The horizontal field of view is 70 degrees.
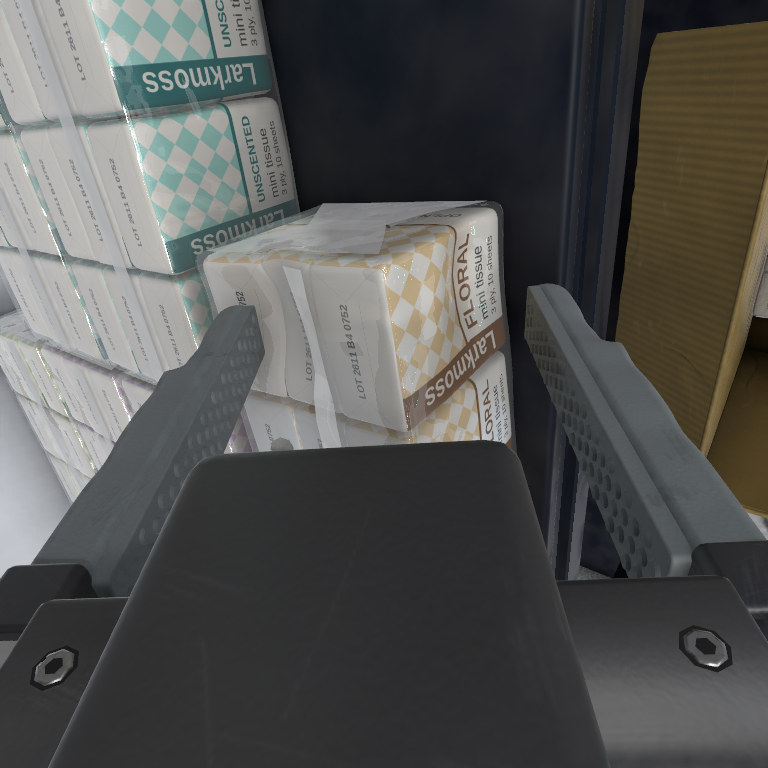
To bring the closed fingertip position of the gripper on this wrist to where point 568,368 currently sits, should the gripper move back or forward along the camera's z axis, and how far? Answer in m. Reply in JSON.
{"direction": "back", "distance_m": 0.045}

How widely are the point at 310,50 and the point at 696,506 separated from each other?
0.191m

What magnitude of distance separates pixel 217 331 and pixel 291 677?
128mm

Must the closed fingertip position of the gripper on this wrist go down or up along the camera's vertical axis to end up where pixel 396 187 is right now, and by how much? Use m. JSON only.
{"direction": "up", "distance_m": 0.052}

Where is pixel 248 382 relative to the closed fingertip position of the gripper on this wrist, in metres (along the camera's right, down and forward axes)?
(-0.040, 0.019, -0.013)

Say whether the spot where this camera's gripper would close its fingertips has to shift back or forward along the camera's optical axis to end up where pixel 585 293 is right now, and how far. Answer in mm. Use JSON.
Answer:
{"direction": "forward", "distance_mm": 41}

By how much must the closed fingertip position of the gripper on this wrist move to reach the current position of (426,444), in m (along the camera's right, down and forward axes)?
(0.002, 0.025, -0.117)

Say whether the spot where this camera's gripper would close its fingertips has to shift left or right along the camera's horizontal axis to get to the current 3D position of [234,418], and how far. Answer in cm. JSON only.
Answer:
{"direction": "left", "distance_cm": 4.1}

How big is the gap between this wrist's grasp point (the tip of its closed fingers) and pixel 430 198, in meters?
0.055

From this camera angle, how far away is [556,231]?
0.565 ft

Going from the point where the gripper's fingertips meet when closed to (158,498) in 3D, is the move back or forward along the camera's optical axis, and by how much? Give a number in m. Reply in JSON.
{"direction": "back", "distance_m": 0.070}

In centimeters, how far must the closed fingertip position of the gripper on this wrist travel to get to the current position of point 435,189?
5.6

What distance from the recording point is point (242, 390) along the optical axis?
0.147m

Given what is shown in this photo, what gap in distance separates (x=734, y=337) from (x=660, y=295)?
0.072 metres

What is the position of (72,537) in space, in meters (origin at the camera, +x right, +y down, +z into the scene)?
(-0.050, 0.025, 0.088)

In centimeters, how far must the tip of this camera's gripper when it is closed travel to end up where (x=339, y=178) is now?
7.8

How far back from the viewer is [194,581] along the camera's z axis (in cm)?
3.9

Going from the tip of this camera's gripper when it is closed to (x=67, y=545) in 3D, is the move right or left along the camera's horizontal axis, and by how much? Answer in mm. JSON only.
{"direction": "left", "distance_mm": 52}

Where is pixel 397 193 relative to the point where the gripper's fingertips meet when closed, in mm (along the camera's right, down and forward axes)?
(3, -50, 33)

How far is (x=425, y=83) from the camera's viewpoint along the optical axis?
17.5cm
